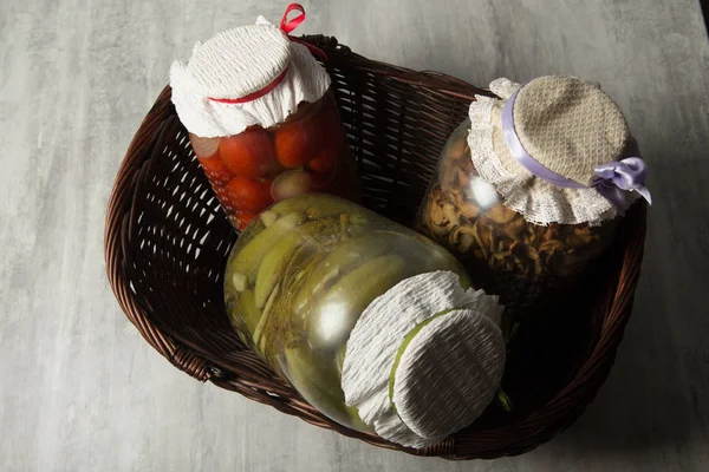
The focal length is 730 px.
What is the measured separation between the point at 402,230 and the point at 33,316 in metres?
0.47

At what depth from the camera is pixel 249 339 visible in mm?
649

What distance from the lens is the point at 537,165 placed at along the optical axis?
51cm

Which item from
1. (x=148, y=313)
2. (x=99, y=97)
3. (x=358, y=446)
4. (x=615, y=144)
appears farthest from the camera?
(x=99, y=97)

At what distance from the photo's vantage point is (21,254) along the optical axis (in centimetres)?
86

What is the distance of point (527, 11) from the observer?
88cm

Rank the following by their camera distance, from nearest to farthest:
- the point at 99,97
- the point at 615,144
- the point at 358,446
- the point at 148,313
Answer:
the point at 615,144 < the point at 148,313 < the point at 358,446 < the point at 99,97

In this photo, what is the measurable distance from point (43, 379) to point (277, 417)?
0.87ft

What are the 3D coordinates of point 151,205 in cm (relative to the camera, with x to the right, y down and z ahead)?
(-19, -3, 69)

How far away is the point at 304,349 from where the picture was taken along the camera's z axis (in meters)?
0.54

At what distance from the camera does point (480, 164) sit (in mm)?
551

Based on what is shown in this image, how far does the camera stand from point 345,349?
1.67ft

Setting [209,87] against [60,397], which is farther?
[60,397]

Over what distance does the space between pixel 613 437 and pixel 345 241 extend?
0.34 m

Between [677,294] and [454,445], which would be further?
[677,294]

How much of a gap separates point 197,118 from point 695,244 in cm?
52

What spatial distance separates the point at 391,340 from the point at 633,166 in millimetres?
210

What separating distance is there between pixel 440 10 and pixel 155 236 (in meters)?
0.45

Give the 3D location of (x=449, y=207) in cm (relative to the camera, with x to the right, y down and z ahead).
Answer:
(8, -2, 62)

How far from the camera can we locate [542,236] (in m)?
0.57

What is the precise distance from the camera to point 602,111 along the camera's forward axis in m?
0.53

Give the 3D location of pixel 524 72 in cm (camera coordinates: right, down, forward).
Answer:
(20, -19, 85)
